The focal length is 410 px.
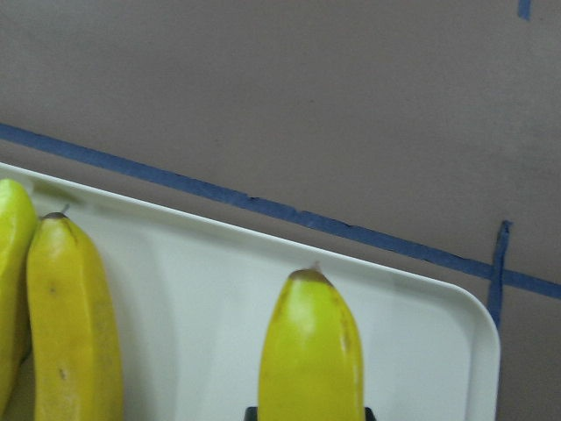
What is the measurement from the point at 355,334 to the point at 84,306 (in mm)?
132

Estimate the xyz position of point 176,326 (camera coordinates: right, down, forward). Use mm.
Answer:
(-59, 65, 231)

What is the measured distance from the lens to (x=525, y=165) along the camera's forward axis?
0.926 feet

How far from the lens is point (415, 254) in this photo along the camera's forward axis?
0.847 feet

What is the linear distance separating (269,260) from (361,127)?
110mm

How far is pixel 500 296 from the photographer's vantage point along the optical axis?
0.257 m

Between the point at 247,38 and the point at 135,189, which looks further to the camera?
the point at 247,38

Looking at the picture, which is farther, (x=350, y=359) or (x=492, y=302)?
(x=492, y=302)

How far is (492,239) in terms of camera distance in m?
0.266

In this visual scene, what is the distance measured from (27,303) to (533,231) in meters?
0.304

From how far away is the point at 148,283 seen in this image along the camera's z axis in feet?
0.771

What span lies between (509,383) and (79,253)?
25.5cm

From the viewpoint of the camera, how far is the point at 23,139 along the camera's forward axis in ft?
0.817

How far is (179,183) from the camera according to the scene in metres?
0.253

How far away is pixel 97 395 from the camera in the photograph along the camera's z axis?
0.186 meters

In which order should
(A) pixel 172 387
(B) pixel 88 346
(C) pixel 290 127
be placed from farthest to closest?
(C) pixel 290 127 > (A) pixel 172 387 > (B) pixel 88 346

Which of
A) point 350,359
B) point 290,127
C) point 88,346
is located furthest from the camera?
point 290,127

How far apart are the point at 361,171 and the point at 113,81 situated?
17.2cm

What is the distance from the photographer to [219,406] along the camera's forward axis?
22.3cm

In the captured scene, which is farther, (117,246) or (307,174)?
(307,174)

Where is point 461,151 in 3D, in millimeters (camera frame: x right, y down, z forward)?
(124, -42, 279)

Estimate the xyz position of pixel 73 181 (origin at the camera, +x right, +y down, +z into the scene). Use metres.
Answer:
(-0.125, -0.019, 0.246)

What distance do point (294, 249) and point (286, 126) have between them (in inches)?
3.28
